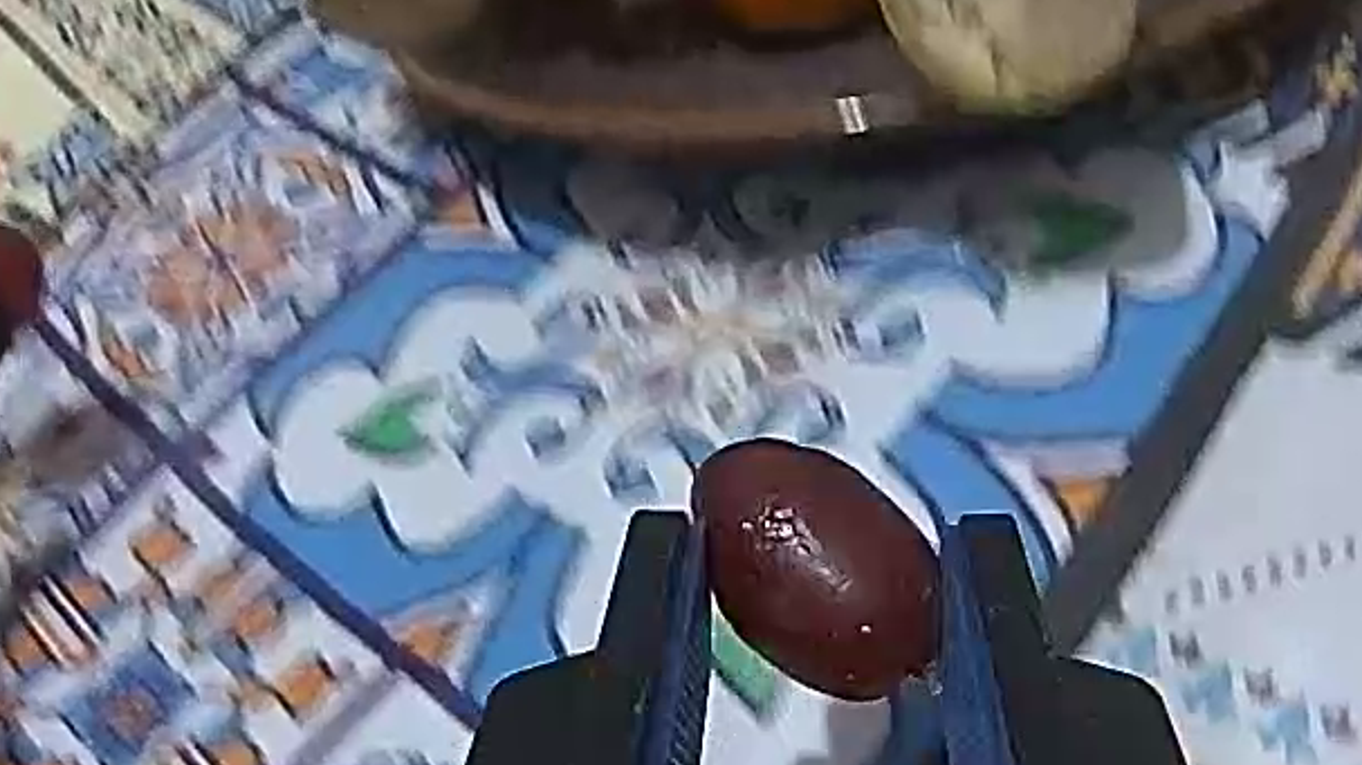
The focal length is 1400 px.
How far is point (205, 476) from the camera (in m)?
0.208
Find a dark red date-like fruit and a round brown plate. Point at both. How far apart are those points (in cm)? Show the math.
Dark red date-like fruit: pixel (826, 577), depth: about 11.4 cm
Round brown plate: pixel (640, 70), depth: about 24.3 cm
Gap across the image: about 6.5 cm
Depth gap = 24.3 - 11.4 = 12.9 cm
Straight-line distance = sqrt(gap across the image^2 + depth gap^2) = sqrt(6.5^2 + 12.9^2) = 14.4 cm
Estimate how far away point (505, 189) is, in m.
0.242
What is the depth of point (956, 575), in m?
0.110
